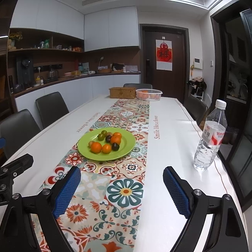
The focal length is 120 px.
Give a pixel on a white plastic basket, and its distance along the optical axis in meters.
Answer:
[149,94], 1.042 meters

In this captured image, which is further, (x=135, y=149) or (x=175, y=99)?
(x=175, y=99)

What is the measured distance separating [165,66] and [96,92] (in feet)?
4.83

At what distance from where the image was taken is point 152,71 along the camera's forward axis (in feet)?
7.42

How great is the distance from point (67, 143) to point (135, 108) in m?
0.56

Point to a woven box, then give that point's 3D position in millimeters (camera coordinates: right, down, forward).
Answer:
[122,92], at (-34, -324, 1143)

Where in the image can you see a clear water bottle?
(210, 136)

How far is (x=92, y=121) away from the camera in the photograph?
665 mm

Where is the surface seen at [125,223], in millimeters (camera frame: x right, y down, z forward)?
(1, 203, 189)

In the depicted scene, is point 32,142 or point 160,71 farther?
point 160,71

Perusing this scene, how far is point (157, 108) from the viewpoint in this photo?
860mm

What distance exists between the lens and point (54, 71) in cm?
145.7

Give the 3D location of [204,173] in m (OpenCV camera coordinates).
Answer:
(0.252, 0.146, 0.302)

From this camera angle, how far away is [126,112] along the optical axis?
0.79 m

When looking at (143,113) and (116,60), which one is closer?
(143,113)

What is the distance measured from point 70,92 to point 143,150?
1.48 m

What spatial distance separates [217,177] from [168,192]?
0.625 feet

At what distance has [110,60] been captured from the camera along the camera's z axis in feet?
6.93

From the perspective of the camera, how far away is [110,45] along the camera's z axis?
1734 mm

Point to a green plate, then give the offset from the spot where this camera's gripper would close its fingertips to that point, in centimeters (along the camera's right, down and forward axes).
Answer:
(126, 147), offset (0.4, 3.2, 29.1)

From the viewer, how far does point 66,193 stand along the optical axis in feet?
0.24
